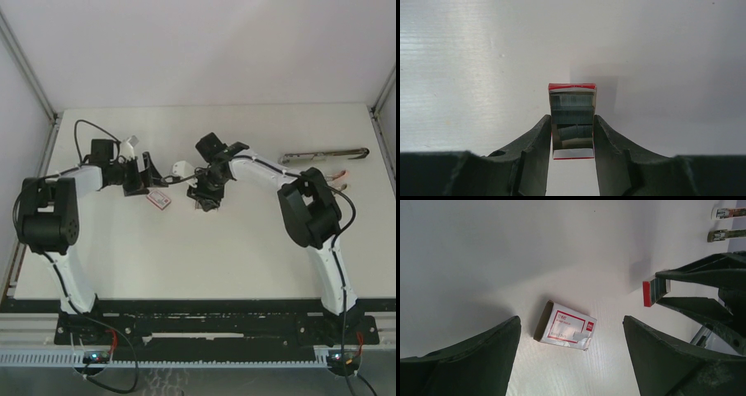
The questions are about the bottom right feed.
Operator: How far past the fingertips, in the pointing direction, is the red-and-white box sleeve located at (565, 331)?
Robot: 0.6 cm
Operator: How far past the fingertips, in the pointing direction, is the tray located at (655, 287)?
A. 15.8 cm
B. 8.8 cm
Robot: B
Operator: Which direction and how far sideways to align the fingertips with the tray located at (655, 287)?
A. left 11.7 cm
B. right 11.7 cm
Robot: B
